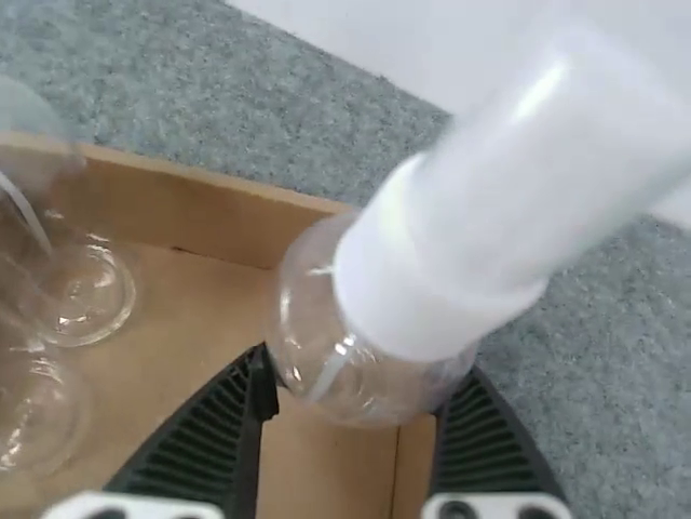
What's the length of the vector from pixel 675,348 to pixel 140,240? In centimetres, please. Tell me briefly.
About 27.8 cm.
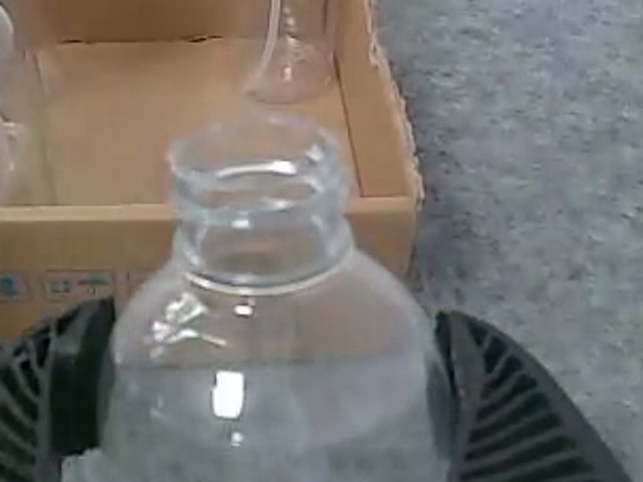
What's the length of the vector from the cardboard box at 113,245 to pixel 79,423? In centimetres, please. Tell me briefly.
About 13.8 cm.
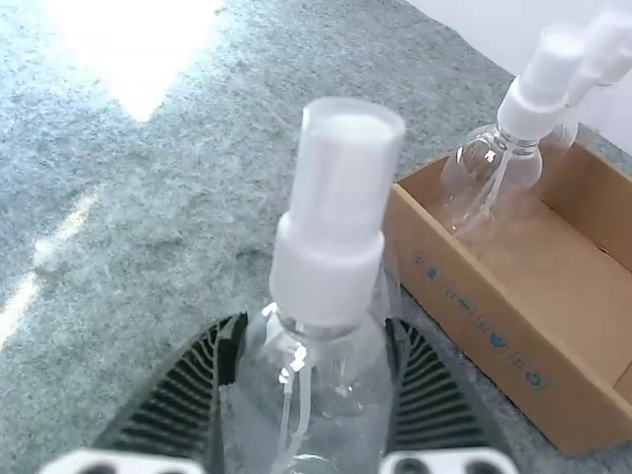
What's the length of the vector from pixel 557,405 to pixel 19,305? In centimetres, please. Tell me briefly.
About 26.6 cm.
